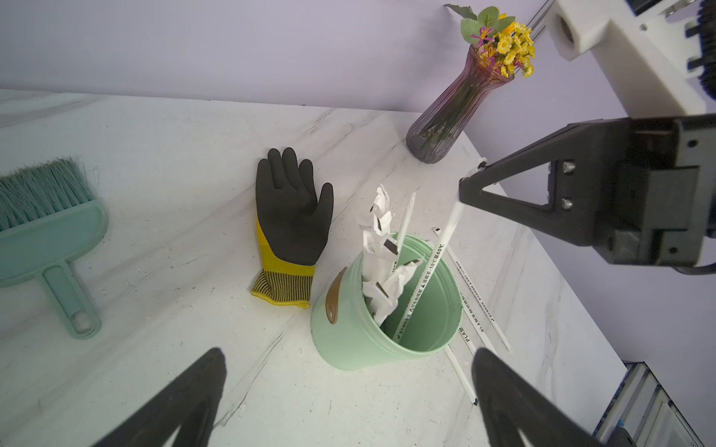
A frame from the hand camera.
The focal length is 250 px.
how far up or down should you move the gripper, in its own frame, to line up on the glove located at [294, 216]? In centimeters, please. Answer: down by 7.5
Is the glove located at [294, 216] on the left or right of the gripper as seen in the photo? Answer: left
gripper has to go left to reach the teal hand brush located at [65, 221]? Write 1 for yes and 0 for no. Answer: 1
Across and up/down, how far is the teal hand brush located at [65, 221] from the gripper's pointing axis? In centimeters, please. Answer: left by 30.8, down by 3.4
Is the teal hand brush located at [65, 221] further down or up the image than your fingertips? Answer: up
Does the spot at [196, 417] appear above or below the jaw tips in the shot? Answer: below
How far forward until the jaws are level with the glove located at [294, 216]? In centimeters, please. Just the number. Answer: 27.1
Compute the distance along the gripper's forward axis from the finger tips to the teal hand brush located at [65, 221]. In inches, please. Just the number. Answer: 7.0
